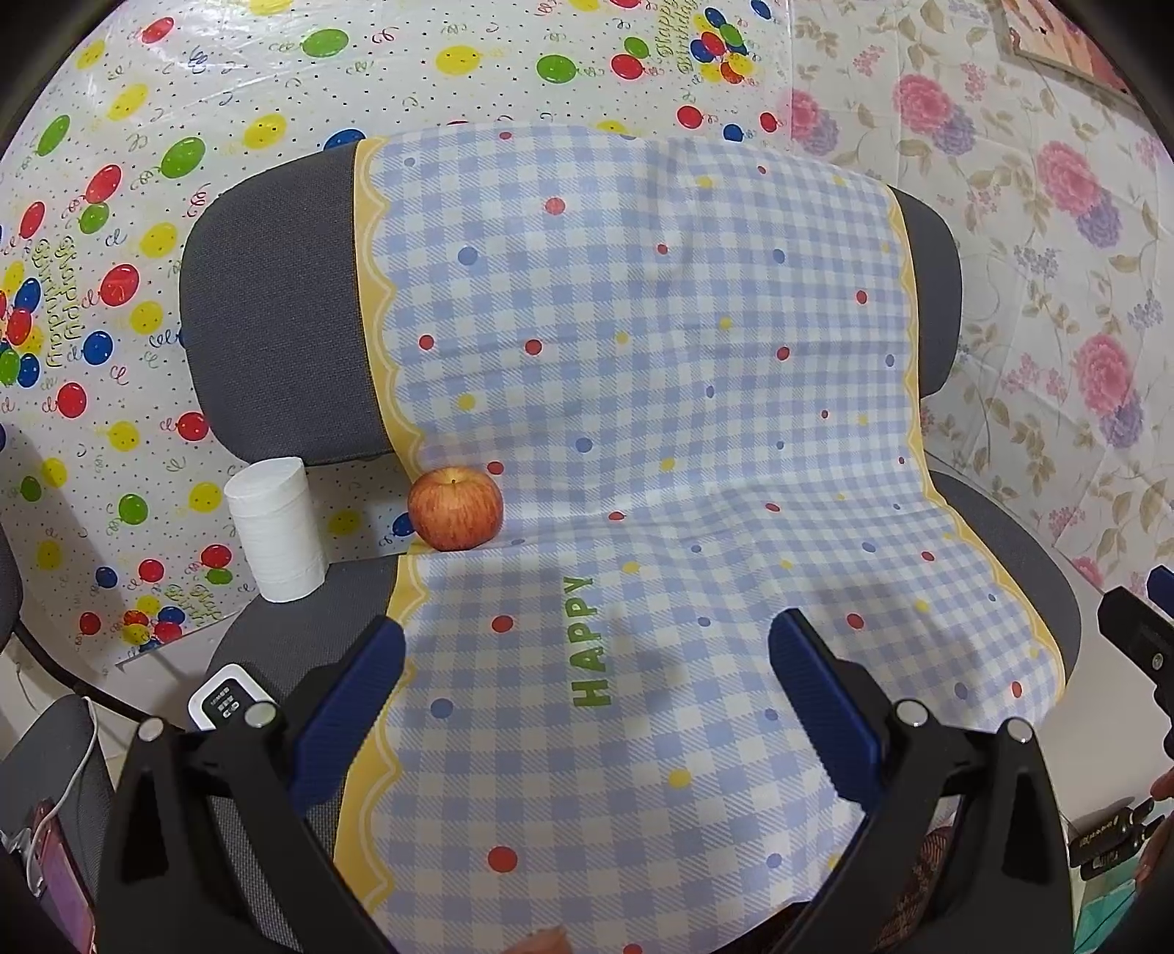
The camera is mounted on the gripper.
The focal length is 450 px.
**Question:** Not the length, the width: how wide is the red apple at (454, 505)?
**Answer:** 0.080 m

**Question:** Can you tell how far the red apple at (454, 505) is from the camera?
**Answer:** 0.350 m

